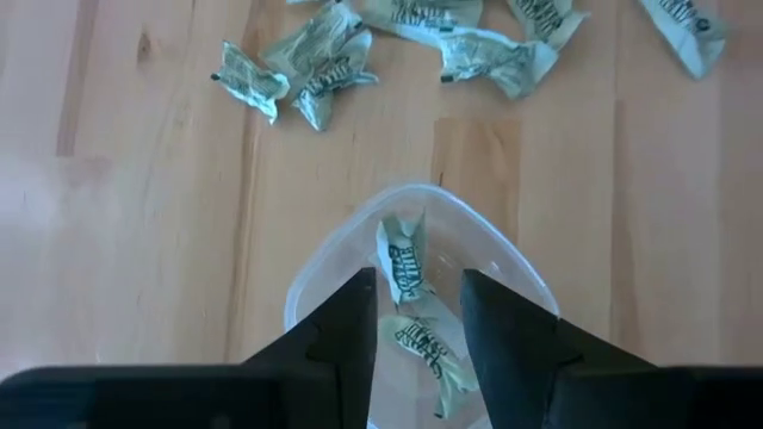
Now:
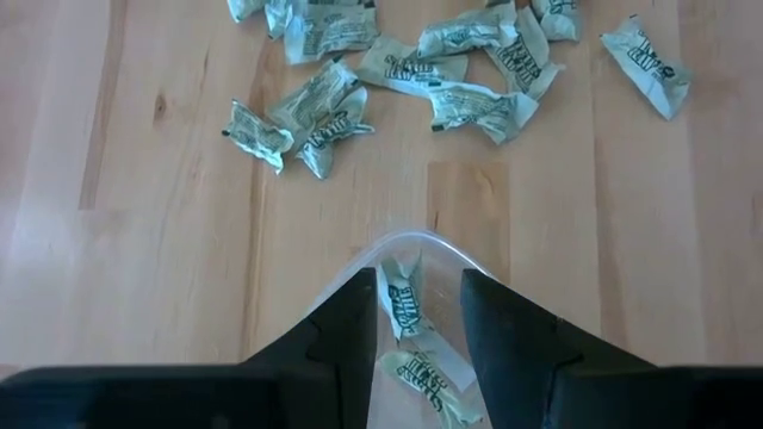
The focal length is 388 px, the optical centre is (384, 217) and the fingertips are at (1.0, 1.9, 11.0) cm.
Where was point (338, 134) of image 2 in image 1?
[338, 82]
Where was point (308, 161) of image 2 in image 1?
[304, 110]
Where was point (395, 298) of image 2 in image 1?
[395, 259]
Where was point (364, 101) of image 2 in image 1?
[367, 47]
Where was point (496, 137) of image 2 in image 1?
[510, 91]
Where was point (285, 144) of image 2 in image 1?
[280, 91]
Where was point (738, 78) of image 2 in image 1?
out of view
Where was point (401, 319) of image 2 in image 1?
[401, 282]
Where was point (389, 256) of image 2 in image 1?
[390, 214]
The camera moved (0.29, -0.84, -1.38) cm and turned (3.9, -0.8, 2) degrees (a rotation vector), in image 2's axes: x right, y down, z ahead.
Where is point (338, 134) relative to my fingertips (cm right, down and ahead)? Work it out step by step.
Same point in image 1: (338, 82)
Lens distortion: small
With the camera's turn undone = (338, 82) rotated by (-3.9, 0.8, -2) degrees = (340, 113)
Parallax in y = 113 - 134 = -21 px
Pixels from centre = 113 - 217 = -104 px
Depth = (focal length * move down - pixels from centre * move ahead) / parallax = (388 * (-0.84) - (-104) * (-1.38)) / (-21) = (-325.92 - 143.52) / (-21) = -469.44 / (-21) = 22.4 cm
Right of the camera = (x - centre x) * depth / focal length = (338 - 384) * 22.4 / 388 = -2.7 cm
Down from the camera = (y - centre y) * depth / focal length = (134 - 217) * 22.4 / 388 = -4.8 cm
Offset = (right, down, depth) - fingertips = (-2.7, -4.8, 22.4) - (1.0, 1.9, 11.0) = (-3.7, -6.7, 11.4) cm
Would the fingertips close on that exact spot? no
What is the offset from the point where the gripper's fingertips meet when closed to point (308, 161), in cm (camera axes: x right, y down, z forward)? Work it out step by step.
Same point in image 1: (304, 110)
Lens distortion: small
With the camera's turn undone = (304, 110) rotated by (-3.9, 0.8, -2) degrees = (308, 141)
Parallax in y = 141 - 161 = -20 px
Pixels from centre = 141 - 217 = -76 px
Depth = (focal length * move down - pixels from centre * move ahead) / parallax = (388 * (-0.84) - (-76) * (-1.38)) / (-20) = (-325.92 - 104.88) / (-20) = -430.8 / (-20) = 21.5 cm
Right of the camera = (x - centre x) * depth / focal length = (308 - 384) * 21.5 / 388 = -4.2 cm
Down from the camera = (y - centre y) * depth / focal length = (161 - 217) * 21.5 / 388 = -3.1 cm
Offset = (right, down, depth) - fingertips = (-4.2, -3.1, 21.5) - (1.0, 1.9, 11.0) = (-5.2, -5.0, 10.5) cm
Would the fingertips close on that exact spot? no
